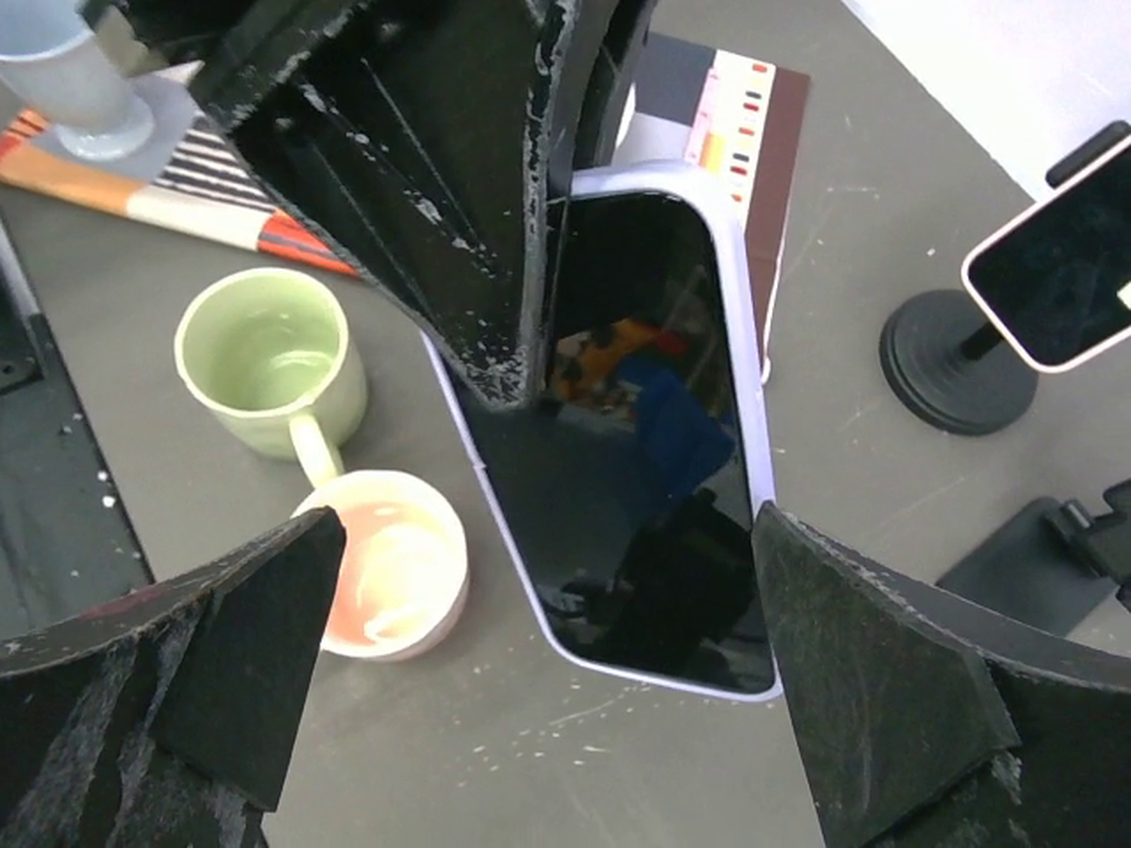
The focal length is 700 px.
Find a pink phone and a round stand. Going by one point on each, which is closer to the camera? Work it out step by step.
Pink phone: at (1061, 265), depth ≈ 33.1 cm
Round stand: at (946, 363), depth ≈ 47.9 cm
Depths: 33.1 < 47.9
Answer: pink phone
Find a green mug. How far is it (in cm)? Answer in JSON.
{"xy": [267, 363], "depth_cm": 43.0}
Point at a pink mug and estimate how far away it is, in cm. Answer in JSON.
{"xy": [398, 566], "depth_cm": 40.4}
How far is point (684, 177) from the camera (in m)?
0.118
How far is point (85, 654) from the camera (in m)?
0.074
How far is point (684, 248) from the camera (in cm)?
12.5
